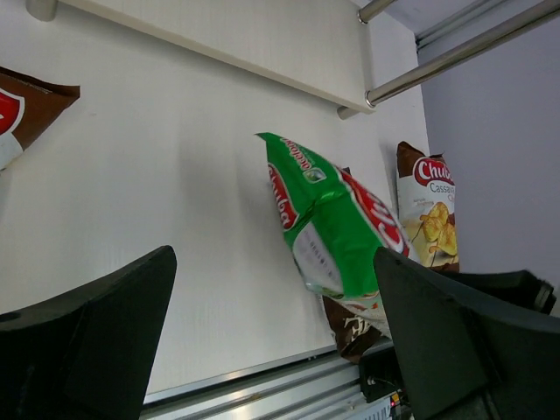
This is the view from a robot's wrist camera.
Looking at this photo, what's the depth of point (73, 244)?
33.3 centimetres
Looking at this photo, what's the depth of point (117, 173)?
36.9 centimetres
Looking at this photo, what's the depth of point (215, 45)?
39.7 centimetres
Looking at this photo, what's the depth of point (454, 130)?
85.0 centimetres
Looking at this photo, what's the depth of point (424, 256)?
62.4 centimetres
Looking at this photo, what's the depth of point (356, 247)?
25.7 centimetres
